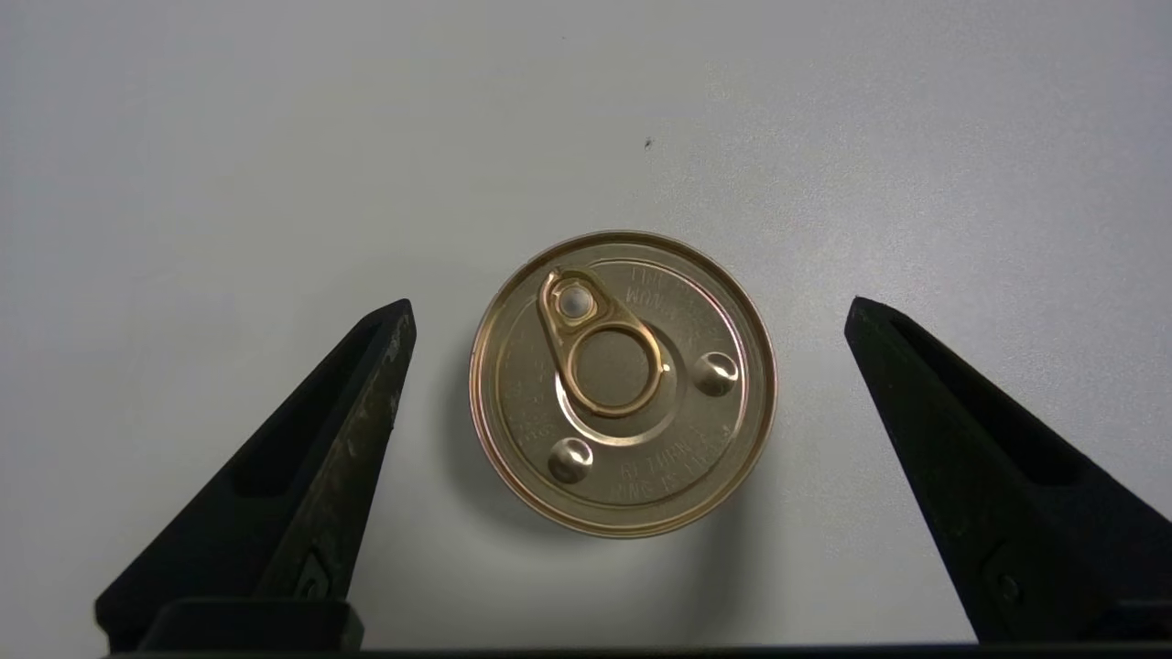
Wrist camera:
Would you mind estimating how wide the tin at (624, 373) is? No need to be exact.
It's about 3 inches across.
